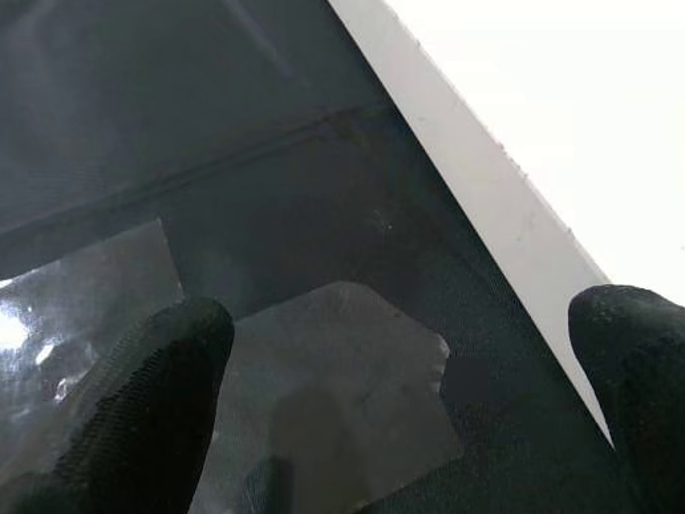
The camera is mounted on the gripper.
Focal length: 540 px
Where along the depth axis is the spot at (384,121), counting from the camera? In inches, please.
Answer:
That's 8 inches.
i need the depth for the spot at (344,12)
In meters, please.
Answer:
It's about 0.25 meters away.
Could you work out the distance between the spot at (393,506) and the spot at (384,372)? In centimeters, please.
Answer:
The distance is about 3 centimeters.
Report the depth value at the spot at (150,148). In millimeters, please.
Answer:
Roughly 217 millimeters from the viewpoint.
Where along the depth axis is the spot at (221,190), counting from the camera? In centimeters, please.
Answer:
Looks like 20 centimeters.
